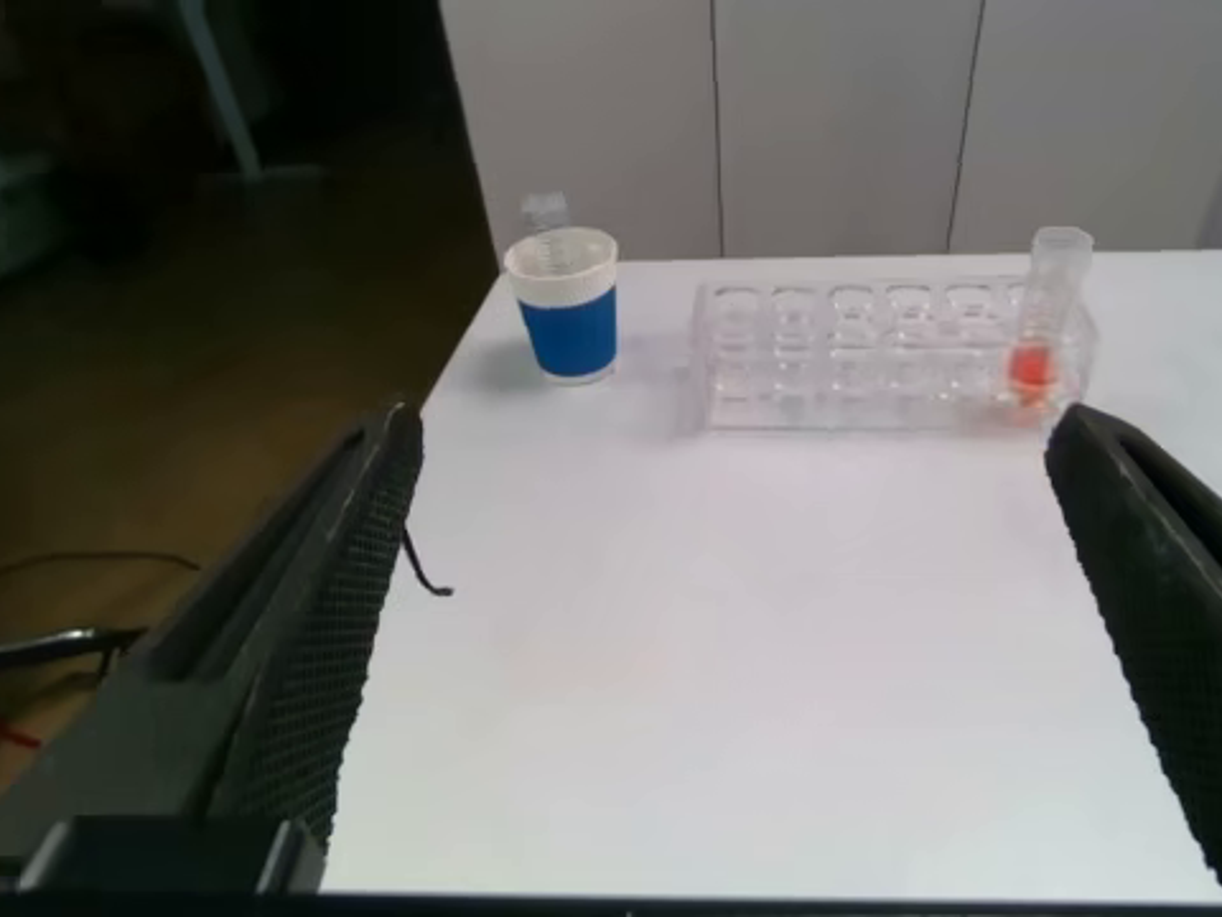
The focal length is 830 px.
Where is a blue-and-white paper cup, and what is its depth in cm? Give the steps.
Pixel: (561, 258)
Edges: (561, 230), (561, 383)
Span in pixels = 383 - 230 = 153 px
Real span ≈ 10.7 cm
Distance = focal length × real span / span in pixels = 830 × 10.7 / 153 = 58.0 cm
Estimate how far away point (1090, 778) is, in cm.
34.4
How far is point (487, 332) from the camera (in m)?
0.661
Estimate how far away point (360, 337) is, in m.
2.173
